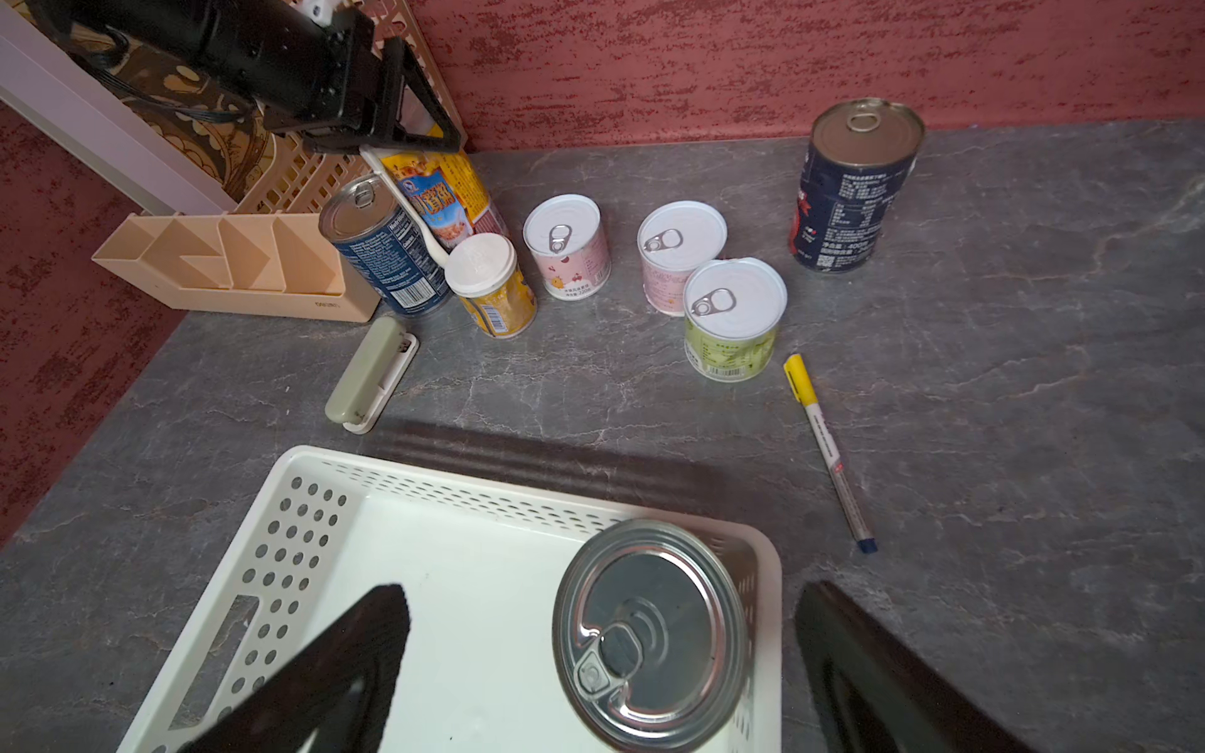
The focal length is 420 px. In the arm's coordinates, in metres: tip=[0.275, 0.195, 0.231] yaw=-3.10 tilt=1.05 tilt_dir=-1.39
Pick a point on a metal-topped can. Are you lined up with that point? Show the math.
Metal-topped can: at (651, 639)
Spot straight below the gripper: (653, 635)
Offset right in the image ≈ -0.001 m
Offset up in the image ≈ -0.002 m
Image right, in the arm's axes = (cos(yaw), sin(yaw)) = (cos(-3.10), sin(-3.10)) = (-0.999, -0.042)
Image up, in the arm's axes = (-sin(yaw), cos(yaw)) = (0.042, -0.999)
Move = offset right * image right + offset up * image up = -0.001 * (-0.999, -0.042) + (-0.002) * (0.042, -0.999) = (0.001, 0.002) m
Goal = tip + move = (0.275, 0.195) + (0.001, 0.002) = (0.276, 0.197) m
Distance to move = sqrt(0.001^2 + 0.002^2) = 0.002 m
Lined up (within 0.02 m)? 0.002 < 0.02, so yes
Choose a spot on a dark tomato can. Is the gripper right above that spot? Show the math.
Dark tomato can: at (848, 189)
Spot straight below the gripper: (653, 635)
Offset right in the image ≈ 0.159 m
Offset up in the image ≈ 0.270 m
Image right, in the arm's axes = (cos(yaw), sin(yaw)) = (cos(-3.10), sin(-3.10)) = (-0.999, -0.042)
Image up, in the arm's axes = (-sin(yaw), cos(yaw)) = (0.042, -0.999)
Move = offset right * image right + offset up * image up = 0.159 * (-0.999, -0.042) + 0.270 * (0.042, -0.999) = (-0.148, -0.276) m
Goal = tip + move = (0.275, 0.195) + (-0.148, -0.276) = (0.127, -0.081) m
Distance to move = sqrt((-0.148)^2 + (-0.276)^2) = 0.313 m
Lined up (within 0.02 m)? 0.313 >= 0.02, so no
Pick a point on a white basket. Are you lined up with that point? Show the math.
White basket: at (280, 521)
Spot straight below the gripper: (653, 635)
Offset right in the image ≈ -0.266 m
Offset up in the image ≈ 0.065 m
Image right, in the arm's axes = (cos(yaw), sin(yaw)) = (cos(-3.10), sin(-3.10)) = (-0.999, -0.042)
Image up, in the arm's axes = (-sin(yaw), cos(yaw)) = (0.042, -0.999)
Move = offset right * image right + offset up * image up = -0.266 * (-0.999, -0.042) + 0.065 * (0.042, -0.999) = (0.268, -0.054) m
Goal = tip + move = (0.275, 0.195) + (0.268, -0.054) = (0.543, 0.141) m
Distance to move = sqrt(0.268^2 + (-0.054)^2) = 0.273 m
Lined up (within 0.02 m)? 0.273 >= 0.02, so no
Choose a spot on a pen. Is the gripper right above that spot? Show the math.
Pen: at (829, 450)
Spot straight below the gripper: (653, 635)
Offset right in the image ≈ 0.122 m
Offset up in the image ≈ 0.112 m
Image right, in the arm's axes = (cos(yaw), sin(yaw)) = (cos(-3.10), sin(-3.10)) = (-0.999, -0.042)
Image up, in the arm's axes = (-sin(yaw), cos(yaw)) = (0.042, -0.999)
Move = offset right * image right + offset up * image up = 0.122 * (-0.999, -0.042) + 0.112 * (0.042, -0.999) = (-0.117, -0.117) m
Goal = tip + move = (0.275, 0.195) + (-0.117, -0.117) = (0.158, 0.078) m
Distance to move = sqrt((-0.117)^2 + (-0.117)^2) = 0.165 m
Lined up (within 0.02 m)? 0.165 >= 0.02, so no
